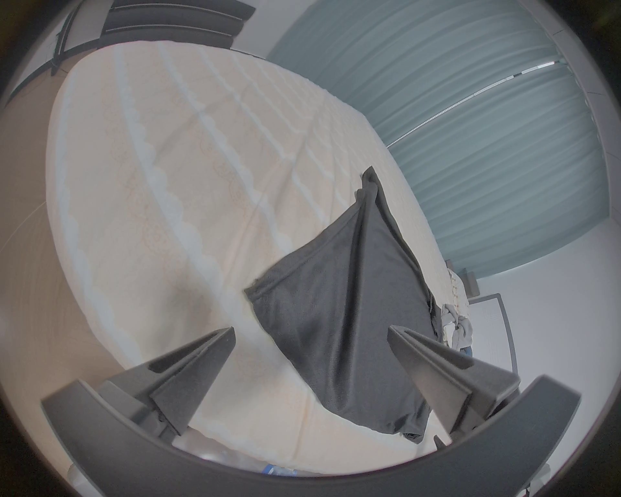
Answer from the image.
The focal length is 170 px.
The distance of the surface at column 397, row 292 from the surface at column 285, row 164 is about 28.9 cm.
The distance of the surface at column 287, row 182 from the surface at column 181, row 210 is about 11.9 cm.
The distance of the surface at column 231, row 179 from the surface at column 235, row 223 is about 4.6 cm.
The surface at column 285, row 164 sits 19.6 cm from the camera.
Of the surface at column 235, row 223 and the surface at column 181, row 210, the one farther from the camera is the surface at column 235, row 223.
